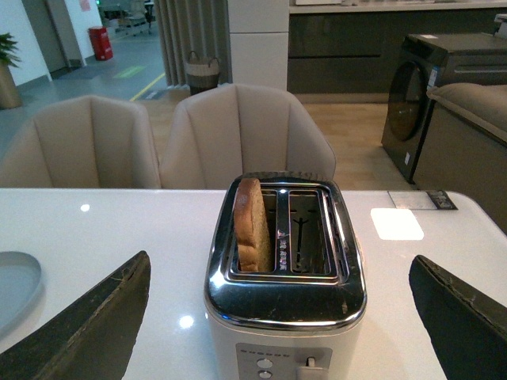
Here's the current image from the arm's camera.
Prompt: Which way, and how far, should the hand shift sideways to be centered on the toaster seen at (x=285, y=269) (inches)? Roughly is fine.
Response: right by 1

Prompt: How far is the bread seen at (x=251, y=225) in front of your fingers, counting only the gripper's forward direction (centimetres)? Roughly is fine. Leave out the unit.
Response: 18

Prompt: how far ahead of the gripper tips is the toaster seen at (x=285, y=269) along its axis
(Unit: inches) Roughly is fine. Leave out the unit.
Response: 6

